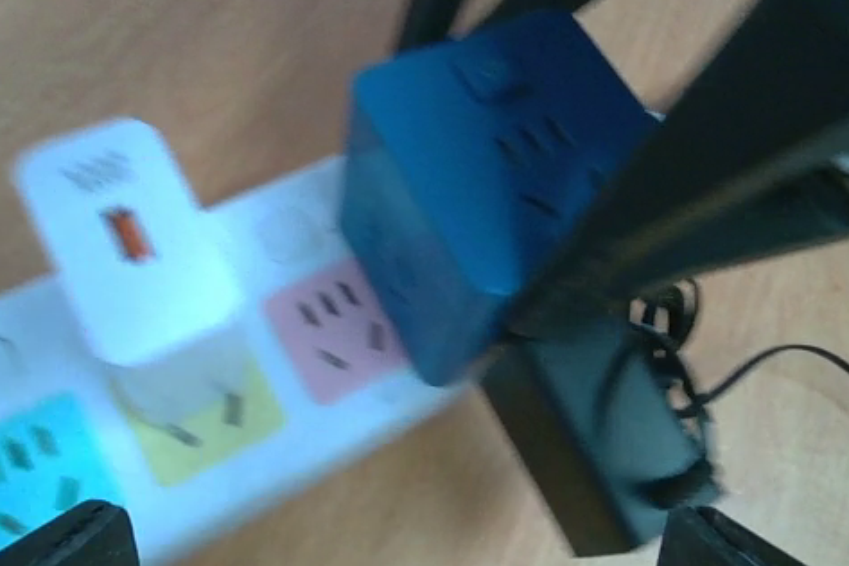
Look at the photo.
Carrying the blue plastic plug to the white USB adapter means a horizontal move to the left in the frame.
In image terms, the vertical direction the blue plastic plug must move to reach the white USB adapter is down.
